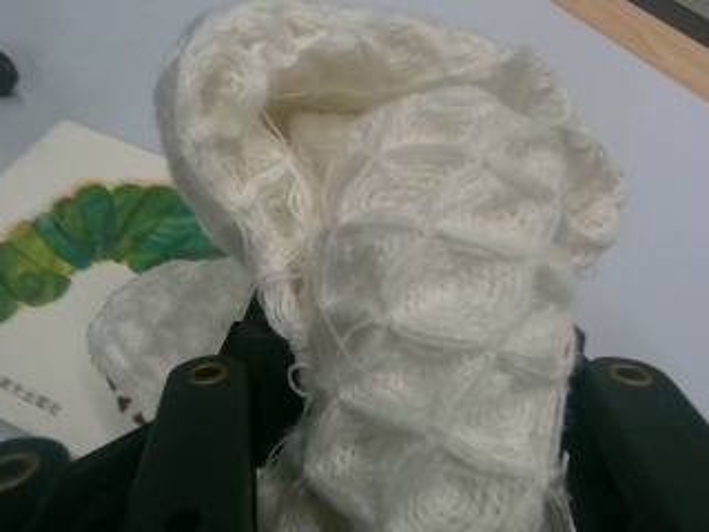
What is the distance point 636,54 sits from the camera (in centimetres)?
37.3

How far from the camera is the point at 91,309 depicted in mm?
186

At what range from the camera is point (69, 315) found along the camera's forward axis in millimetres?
184

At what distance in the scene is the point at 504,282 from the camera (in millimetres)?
64

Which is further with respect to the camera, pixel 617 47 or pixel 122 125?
pixel 617 47

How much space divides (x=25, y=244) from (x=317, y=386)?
184 millimetres

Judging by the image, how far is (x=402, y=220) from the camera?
6.6cm

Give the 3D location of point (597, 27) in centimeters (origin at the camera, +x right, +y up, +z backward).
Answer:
(19.5, 19.2, -38.8)

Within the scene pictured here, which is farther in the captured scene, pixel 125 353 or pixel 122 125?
pixel 122 125

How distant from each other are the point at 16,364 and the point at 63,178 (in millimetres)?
89

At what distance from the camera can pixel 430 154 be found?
0.071m

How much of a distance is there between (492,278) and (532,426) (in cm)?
1.9

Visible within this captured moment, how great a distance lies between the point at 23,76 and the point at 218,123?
276 millimetres

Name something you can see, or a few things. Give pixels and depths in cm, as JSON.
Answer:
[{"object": "green caterpillar", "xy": [65, 251], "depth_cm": 19.8}, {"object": "white knitted cloth", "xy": [406, 275], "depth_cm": 6.4}]

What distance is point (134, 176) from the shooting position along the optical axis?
0.221 m

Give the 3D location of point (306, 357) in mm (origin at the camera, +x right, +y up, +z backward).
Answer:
(-8, -14, -76)

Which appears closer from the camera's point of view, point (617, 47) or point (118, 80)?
point (118, 80)

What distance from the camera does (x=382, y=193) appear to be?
0.230 ft
